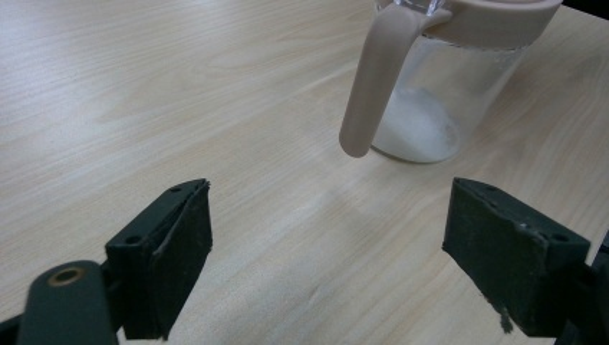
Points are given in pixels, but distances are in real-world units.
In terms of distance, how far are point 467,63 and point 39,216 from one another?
211 mm

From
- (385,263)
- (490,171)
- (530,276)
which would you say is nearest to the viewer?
(530,276)

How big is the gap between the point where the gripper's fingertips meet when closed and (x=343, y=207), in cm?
5.4

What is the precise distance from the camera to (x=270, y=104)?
21.6cm

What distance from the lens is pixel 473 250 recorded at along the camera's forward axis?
8.1 centimetres

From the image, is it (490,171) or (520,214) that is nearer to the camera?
(520,214)

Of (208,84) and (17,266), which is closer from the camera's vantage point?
(17,266)

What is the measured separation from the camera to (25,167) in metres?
0.162

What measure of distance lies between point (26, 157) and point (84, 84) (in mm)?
69

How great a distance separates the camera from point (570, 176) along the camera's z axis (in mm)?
197

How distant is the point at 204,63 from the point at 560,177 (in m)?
0.259

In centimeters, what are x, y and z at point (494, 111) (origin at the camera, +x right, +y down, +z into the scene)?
(14.5, -4.7, 23.6)

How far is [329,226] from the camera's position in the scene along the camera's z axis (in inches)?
6.17

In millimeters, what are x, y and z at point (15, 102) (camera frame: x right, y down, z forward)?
(-181, -44, 194)

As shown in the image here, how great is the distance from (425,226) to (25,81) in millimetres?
271

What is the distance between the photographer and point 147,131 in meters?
0.188

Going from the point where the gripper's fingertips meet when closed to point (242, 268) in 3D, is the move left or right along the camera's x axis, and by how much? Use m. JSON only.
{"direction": "left", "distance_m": 0.037}

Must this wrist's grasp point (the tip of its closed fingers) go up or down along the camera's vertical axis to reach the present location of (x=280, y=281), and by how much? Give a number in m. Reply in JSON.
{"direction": "down", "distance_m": 0.040}

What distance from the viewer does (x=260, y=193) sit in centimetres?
16.6

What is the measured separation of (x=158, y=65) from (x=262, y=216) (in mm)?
157

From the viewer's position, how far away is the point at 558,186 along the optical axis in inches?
7.46

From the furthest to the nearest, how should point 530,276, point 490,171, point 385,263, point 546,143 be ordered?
point 546,143 > point 490,171 > point 385,263 > point 530,276

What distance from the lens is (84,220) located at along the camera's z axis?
0.146m

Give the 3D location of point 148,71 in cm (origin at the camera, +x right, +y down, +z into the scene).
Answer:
(-11.5, -7.5, 22.9)

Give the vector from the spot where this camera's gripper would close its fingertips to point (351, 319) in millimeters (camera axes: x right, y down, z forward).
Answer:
(10, 53, 15)

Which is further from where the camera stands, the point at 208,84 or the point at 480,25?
the point at 208,84

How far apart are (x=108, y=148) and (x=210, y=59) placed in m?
0.109
